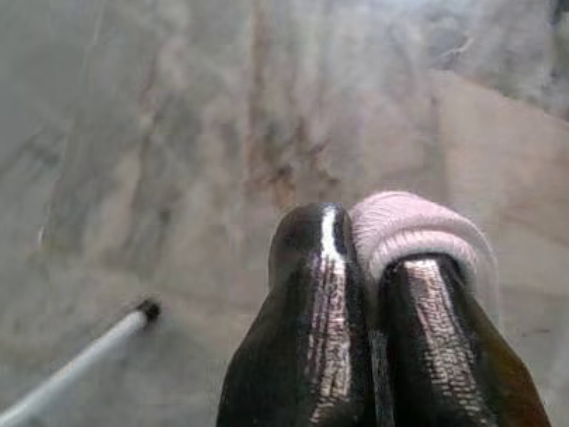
point (52, 214) depth: 90 cm.
camera proximity point (179, 169) vs point (309, 256): Point (309, 256).
range to point (221, 228): 85 cm.
farther target (point (387, 305), point (99, 63)): Point (99, 63).
point (524, 276) depth from viewpoint: 75 cm.
point (309, 256) → point (387, 305) length: 1 cm.
